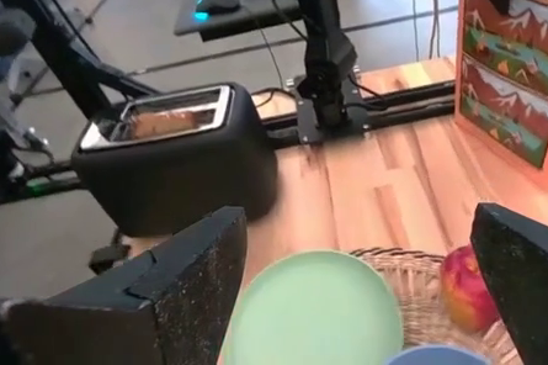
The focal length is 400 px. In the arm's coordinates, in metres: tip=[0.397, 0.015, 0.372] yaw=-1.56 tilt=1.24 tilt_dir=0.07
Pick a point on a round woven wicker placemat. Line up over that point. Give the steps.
Round woven wicker placemat: pixel (408, 268)
Where the gripper would land: below the picture
Error right in the picture ≈ 0.028 m
Error up in the picture ≈ 0.215 m
Picture right, in the arm's axes = (cos(yaw), sin(yaw)) = (cos(-1.56), sin(-1.56)) = (0.011, -1.000)
Picture up, in the arm's axes = (-sin(yaw), cos(yaw)) = (1.000, 0.011)
Move = error right * picture right + error up * picture up = 0.028 * (0.011, -1.000) + 0.215 * (1.000, 0.011) = (0.215, -0.026) m
Goal = tip + move = (0.397, 0.015) + (0.215, -0.026) = (0.612, -0.011) m
Distance to move = sqrt(0.215^2 + (-0.026)^2) = 0.217 m
Lined up already (within 0.02 m)? 0.217 >= 0.02, so no
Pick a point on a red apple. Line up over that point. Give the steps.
Red apple: pixel (468, 299)
Where the gripper would land: below the picture
Error right in the picture ≈ 0.078 m
Error up in the picture ≈ 0.132 m
Picture right, in the arm's axes = (cos(yaw), sin(yaw)) = (cos(-1.56), sin(-1.56)) = (0.011, -1.000)
Picture up, in the arm's axes = (-sin(yaw), cos(yaw)) = (1.000, 0.011)
Move = error right * picture right + error up * picture up = 0.078 * (0.011, -1.000) + 0.132 * (1.000, 0.011) = (0.133, -0.077) m
Goal = tip + move = (0.397, 0.015) + (0.133, -0.077) = (0.530, -0.062) m
Distance to move = sqrt(0.133^2 + (-0.077)^2) = 0.154 m
Lined up already (within 0.02 m)? 0.154 >= 0.02, so no
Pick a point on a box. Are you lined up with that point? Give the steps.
Box: pixel (536, 54)
Where the gripper would land: below the picture
Error right in the picture ≈ 0.209 m
Error up in the picture ≈ 0.354 m
Picture right, in the arm's axes = (cos(yaw), sin(yaw)) = (cos(-1.56), sin(-1.56)) = (0.011, -1.000)
Picture up, in the arm's axes = (-sin(yaw), cos(yaw)) = (1.000, 0.011)
Move = error right * picture right + error up * picture up = 0.209 * (0.011, -1.000) + 0.354 * (1.000, 0.011) = (0.356, -0.205) m
Goal = tip + move = (0.397, 0.015) + (0.356, -0.205) = (0.753, -0.190) m
Distance to move = sqrt(0.356^2 + (-0.205)^2) = 0.411 m
Lined up (within 0.02 m)? 0.411 >= 0.02, so no
